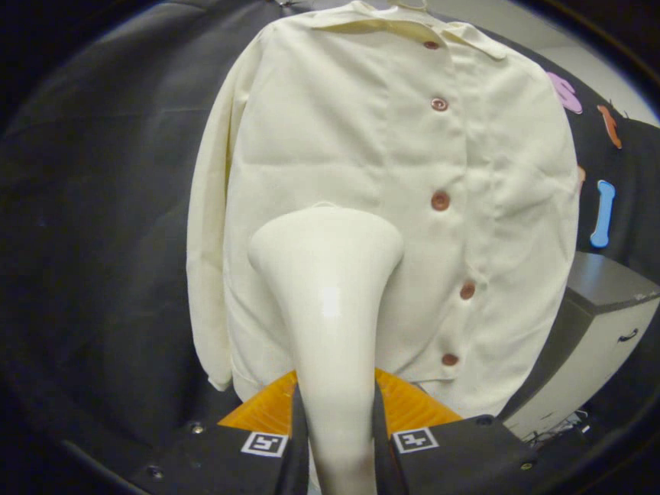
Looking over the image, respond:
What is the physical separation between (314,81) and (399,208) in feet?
0.47

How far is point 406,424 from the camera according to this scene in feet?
0.22

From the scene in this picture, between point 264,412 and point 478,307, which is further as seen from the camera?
point 478,307

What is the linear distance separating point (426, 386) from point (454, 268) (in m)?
0.14

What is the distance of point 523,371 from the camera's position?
0.581 ft

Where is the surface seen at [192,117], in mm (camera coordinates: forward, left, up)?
(311, 236, 259)

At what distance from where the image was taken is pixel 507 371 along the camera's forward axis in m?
0.18

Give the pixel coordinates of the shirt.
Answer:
(382,211)

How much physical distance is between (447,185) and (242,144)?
165 millimetres

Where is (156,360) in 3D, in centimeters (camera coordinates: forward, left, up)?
(28.9, 29.7, -20.8)

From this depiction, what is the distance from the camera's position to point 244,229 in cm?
18.7

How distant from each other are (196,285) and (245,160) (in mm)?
134

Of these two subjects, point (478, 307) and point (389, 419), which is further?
point (478, 307)

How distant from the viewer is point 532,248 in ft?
0.53

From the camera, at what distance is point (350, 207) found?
0.17 metres

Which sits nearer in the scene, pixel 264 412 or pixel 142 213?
pixel 264 412

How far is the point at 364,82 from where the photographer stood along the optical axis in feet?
0.51

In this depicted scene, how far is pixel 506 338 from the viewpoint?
0.18 meters
